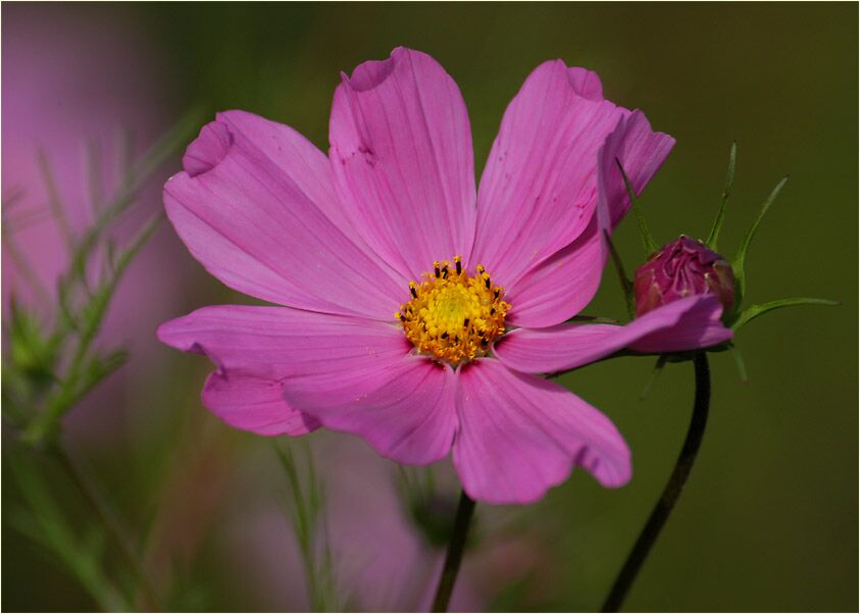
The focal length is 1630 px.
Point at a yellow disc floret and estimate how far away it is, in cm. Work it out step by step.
Location: (454, 313)
Opposite edges: (403, 326), (502, 300)
Span in the image = √((502 - 403)² + (326 - 300)²) = 102 px
True span ≈ 1.4 cm
Depth = focal length × true span / span in the image = 1630 × 1.4 / 102 = 22.4 cm
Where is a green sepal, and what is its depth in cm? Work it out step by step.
Location: (747, 242)
Opposite edges: (735, 303), (787, 175)
Span in the image = √((787 - 735)² + (303 - 175)²) = 138 px
True span ≈ 1.6 cm
Depth = focal length × true span / span in the image = 1630 × 1.6 / 138 = 18.9 cm
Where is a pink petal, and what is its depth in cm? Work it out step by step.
Location: (274, 358)
Opposite edges: (158, 338), (407, 346)
Span in the image = √((407 - 158)² + (346 - 338)²) = 249 px
True span ≈ 3.1 cm
Depth = focal length × true span / span in the image = 1630 × 3.1 / 249 = 20.3 cm
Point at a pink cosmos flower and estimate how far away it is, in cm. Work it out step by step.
Location: (419, 272)
Opposite edges: (183, 240), (717, 305)
Span in the image = √((717 - 183)² + (305 - 240)²) = 538 px
True span ≈ 7.2 cm
Depth = focal length × true span / span in the image = 1630 × 7.2 / 538 = 21.8 cm
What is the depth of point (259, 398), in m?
0.198
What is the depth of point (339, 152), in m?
0.223
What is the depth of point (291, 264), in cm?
22.2
